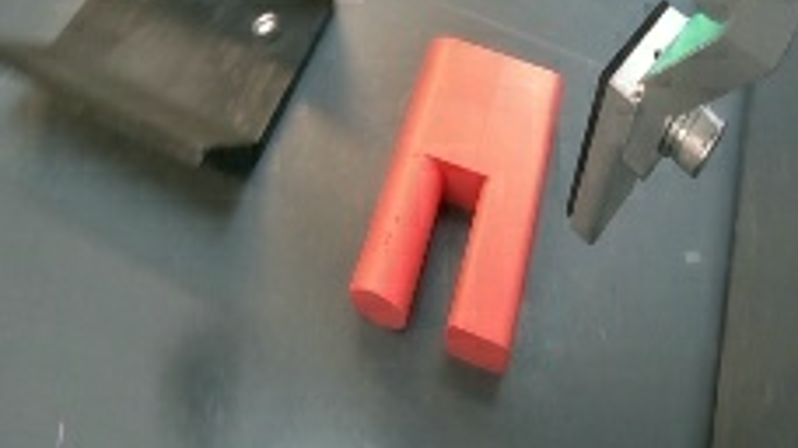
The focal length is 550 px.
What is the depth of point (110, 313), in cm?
21.9
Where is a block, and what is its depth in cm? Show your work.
Position in the image: (477, 131)
Opposite edges: (389, 177), (532, 224)
Span in the image = √((532 - 389)² + (224 - 177)²) = 151 px
Real span ≈ 5.9 cm
Depth = focal length · real span / span in the image = 550 · 5.9 / 151 = 21.5 cm
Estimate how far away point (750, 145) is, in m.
0.25
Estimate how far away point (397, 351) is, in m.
0.21
